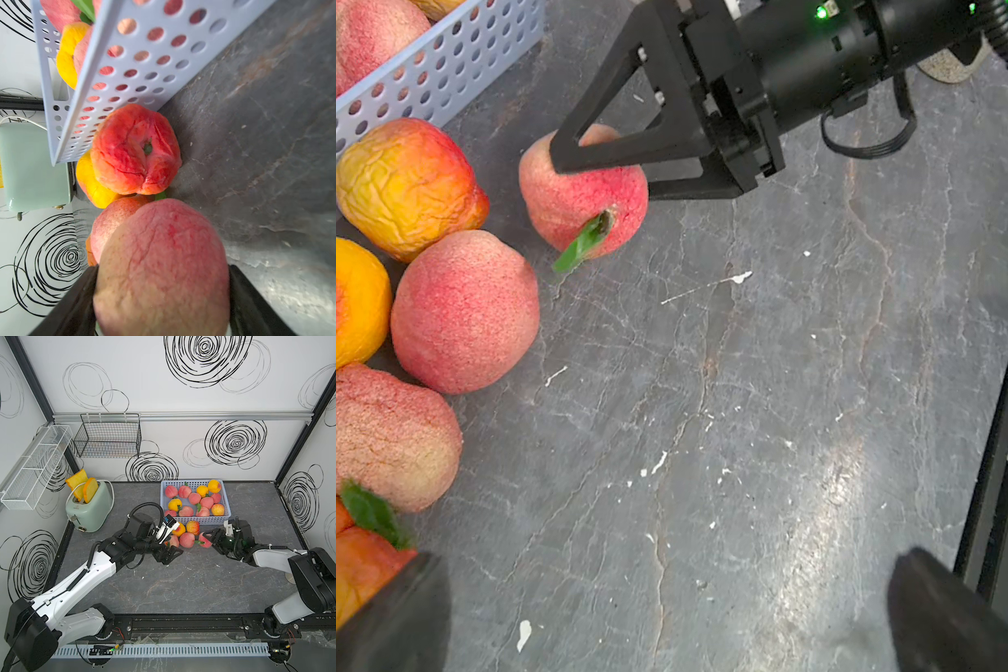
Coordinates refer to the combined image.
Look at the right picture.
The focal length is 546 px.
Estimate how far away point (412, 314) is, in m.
0.245
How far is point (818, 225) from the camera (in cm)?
39.9
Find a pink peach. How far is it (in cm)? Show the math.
Pixel: (586, 197)
Edge pixels: (519, 176), (640, 226)
Size in the image = sqrt((640 - 519)^2 + (226 - 176)^2) = 131 px
Actual size ≈ 6.7 cm
Depth = focal length * actual size / size in the image = 546 * 6.7 / 131 = 27.9 cm
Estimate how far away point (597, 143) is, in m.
0.257
